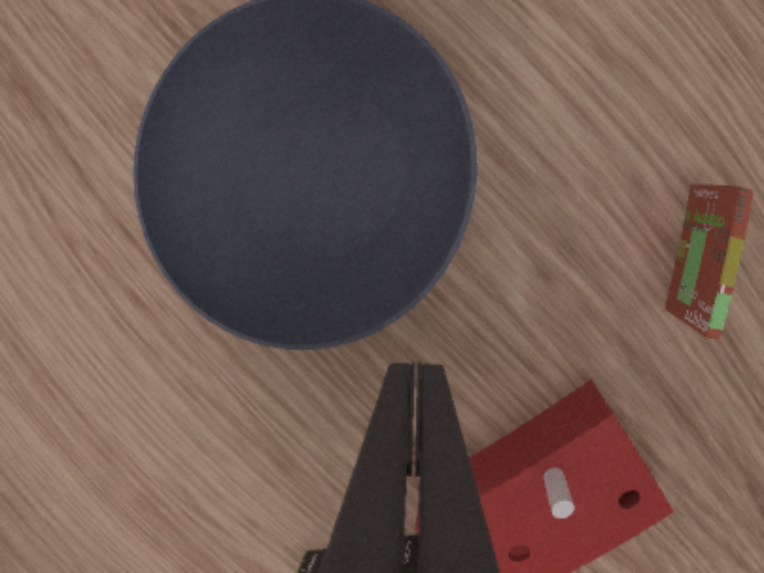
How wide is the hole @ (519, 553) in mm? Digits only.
10
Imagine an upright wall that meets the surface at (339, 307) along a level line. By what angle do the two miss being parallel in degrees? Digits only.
33
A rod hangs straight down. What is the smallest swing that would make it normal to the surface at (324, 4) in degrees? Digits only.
81
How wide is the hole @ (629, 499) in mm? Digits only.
10
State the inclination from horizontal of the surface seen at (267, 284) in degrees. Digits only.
47
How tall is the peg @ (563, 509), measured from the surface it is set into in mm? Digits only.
23
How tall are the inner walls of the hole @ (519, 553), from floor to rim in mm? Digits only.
4
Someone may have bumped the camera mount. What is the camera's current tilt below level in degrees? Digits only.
75
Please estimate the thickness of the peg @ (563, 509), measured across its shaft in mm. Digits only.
8
